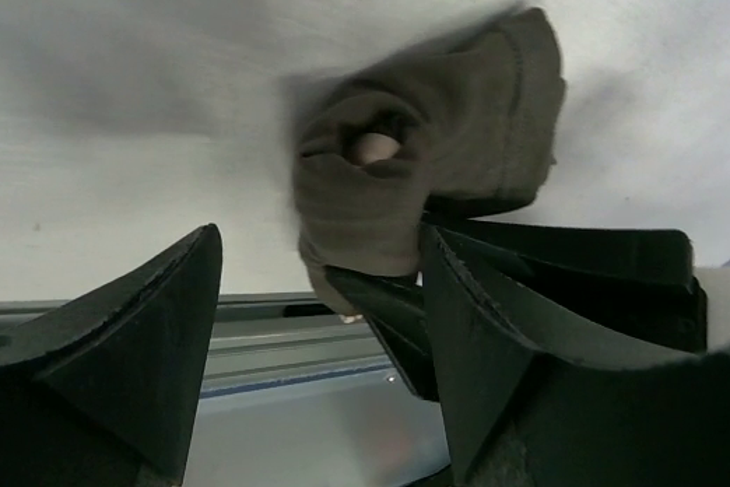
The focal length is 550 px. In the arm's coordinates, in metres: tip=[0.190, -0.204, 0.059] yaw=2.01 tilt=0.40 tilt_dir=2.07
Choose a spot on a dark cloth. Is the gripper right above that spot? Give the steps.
Dark cloth: pixel (470, 112)
Going straight down, the gripper lands at: (291, 166)
Error right in the picture ≈ 0.060 m
Error up in the picture ≈ 0.003 m
Picture right, in the arm's axes = (cos(yaw), sin(yaw)) = (cos(2.01), sin(2.01)) = (-0.425, 0.905)
Picture up, in the arm's axes = (-sin(yaw), cos(yaw)) = (-0.905, -0.425)
Move = error right × picture right + error up × picture up = 0.060 × (-0.425, 0.905) + 0.003 × (-0.905, -0.425) = (-0.028, 0.053) m
New position = tip + move = (0.190, -0.204) + (-0.028, 0.053) = (0.162, -0.151) m
Distance to move = √((-0.028)² + 0.053²) = 0.060 m
Lined up (within 0.02 m)? 0.060 ≥ 0.02, so no
